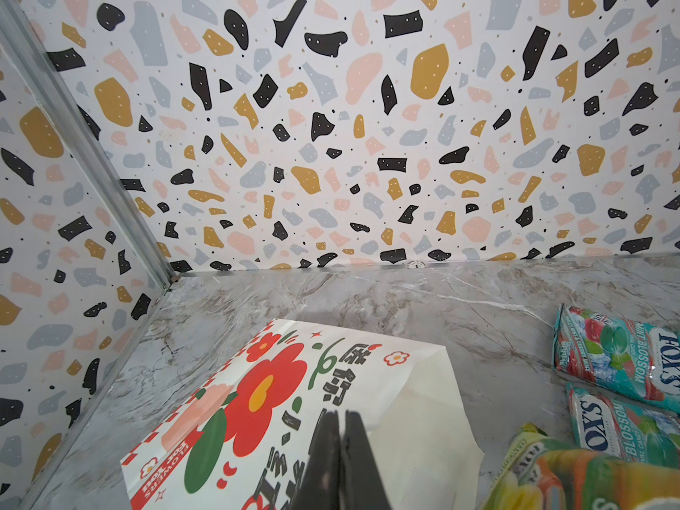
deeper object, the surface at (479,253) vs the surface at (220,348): surface at (479,253)
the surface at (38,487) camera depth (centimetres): 39.6
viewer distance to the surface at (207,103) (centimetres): 47.7
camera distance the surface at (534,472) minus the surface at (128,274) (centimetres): -43.6
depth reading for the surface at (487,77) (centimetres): 43.9
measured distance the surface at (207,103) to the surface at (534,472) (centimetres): 57.3
